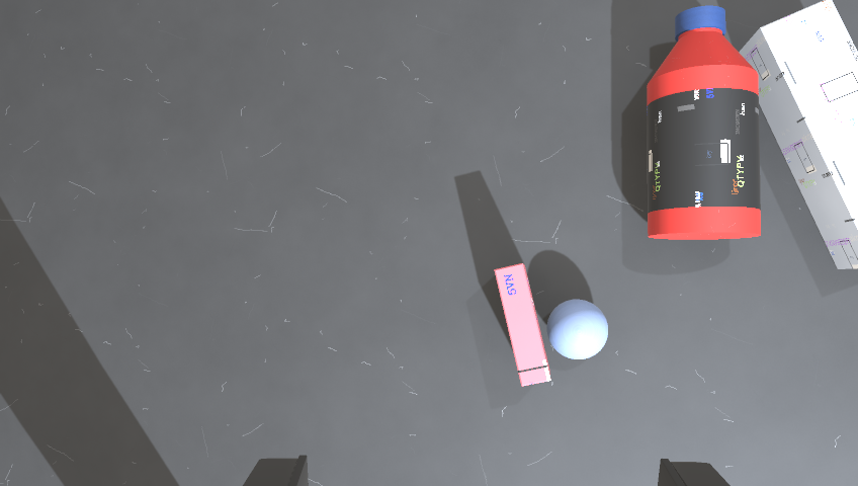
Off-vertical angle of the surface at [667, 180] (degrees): 40
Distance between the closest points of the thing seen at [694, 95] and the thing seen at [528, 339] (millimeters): 81
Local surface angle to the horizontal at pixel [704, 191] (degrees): 11
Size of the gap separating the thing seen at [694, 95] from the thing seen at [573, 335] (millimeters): 56
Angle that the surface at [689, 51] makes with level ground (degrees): 44
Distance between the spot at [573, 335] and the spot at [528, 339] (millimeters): 33
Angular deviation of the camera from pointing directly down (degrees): 11
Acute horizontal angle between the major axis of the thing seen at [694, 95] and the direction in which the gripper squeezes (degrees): 90
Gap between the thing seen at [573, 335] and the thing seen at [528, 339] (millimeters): 4
